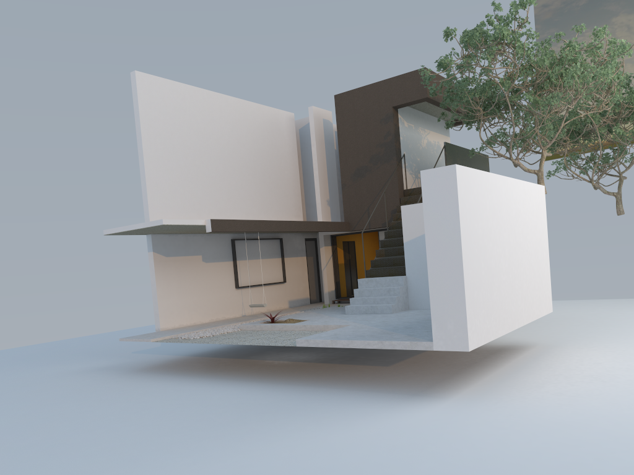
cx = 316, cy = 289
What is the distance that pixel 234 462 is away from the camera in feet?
17.9

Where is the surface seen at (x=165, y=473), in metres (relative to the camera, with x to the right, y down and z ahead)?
(-1.48, 1.79, 5.31)

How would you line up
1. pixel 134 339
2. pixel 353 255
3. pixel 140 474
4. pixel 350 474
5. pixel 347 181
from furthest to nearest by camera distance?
pixel 353 255
pixel 347 181
pixel 134 339
pixel 140 474
pixel 350 474

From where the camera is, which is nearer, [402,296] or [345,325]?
[345,325]

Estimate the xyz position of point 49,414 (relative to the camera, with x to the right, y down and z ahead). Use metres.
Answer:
(-4.00, 1.88, 8.16)

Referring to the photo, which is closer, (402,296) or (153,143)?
(402,296)

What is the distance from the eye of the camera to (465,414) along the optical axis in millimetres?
6406

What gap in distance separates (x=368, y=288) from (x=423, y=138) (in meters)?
5.76

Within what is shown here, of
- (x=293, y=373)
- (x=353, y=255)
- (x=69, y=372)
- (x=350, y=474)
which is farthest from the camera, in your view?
(x=353, y=255)

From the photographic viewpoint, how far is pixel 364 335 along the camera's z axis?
836 cm

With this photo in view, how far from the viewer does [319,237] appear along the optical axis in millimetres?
16146

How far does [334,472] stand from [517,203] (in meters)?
5.77

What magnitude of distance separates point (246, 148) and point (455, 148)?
5.57 m

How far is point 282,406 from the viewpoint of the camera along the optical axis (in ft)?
24.7

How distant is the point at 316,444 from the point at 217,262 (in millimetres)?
8668

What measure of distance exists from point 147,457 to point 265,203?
34.1 feet

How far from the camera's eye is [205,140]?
13.6 meters

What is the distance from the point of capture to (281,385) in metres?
8.86

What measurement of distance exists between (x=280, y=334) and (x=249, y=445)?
4344mm

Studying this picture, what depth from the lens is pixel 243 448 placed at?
5877 mm

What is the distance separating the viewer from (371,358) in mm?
10558

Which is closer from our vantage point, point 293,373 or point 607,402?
point 607,402

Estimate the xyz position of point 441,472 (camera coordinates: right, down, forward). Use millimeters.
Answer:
(1086, 1604, 4783)
